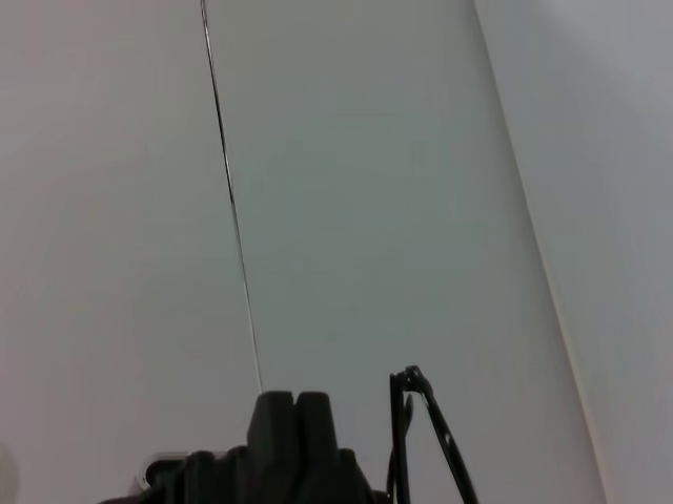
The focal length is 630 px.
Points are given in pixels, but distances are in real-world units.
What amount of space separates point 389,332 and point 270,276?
0.533 feet

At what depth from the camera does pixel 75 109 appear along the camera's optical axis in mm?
784

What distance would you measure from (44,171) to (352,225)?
0.373m

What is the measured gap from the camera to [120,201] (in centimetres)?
76.6

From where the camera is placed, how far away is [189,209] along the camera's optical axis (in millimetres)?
779

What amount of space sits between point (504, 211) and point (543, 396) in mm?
246

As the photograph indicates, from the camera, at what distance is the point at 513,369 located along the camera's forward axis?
2.654 feet

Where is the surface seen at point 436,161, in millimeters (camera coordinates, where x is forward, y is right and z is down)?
(859, 126, -125)

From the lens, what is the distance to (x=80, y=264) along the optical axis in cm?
73.9

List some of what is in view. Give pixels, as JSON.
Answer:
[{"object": "black glasses", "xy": [448, 444]}]

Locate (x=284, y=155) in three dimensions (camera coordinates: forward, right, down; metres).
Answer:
(0.819, -0.076, -0.126)

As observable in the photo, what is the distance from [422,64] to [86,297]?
0.535 metres

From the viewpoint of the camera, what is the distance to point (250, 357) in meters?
0.749

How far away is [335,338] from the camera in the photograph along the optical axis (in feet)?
2.540

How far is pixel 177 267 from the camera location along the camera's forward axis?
0.758 meters
